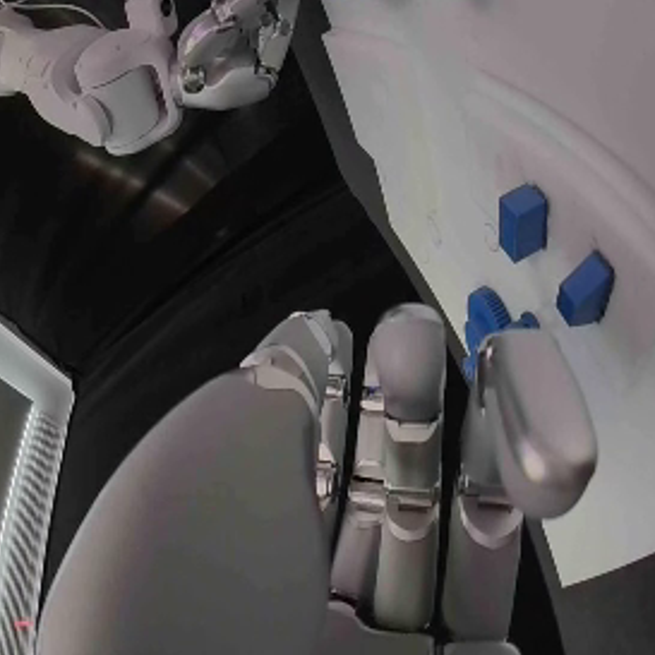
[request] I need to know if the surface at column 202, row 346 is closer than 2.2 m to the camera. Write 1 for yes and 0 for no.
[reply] 1
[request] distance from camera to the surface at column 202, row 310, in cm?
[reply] Estimated at 102 cm.
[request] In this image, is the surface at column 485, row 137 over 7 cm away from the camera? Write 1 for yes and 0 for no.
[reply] 1
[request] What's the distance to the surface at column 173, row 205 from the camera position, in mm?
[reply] The camera is 1007 mm from the surface at column 173, row 205.
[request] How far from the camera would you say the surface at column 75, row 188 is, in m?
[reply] Close to 0.86 m.
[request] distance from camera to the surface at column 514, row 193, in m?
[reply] It's roughly 0.13 m from the lens.
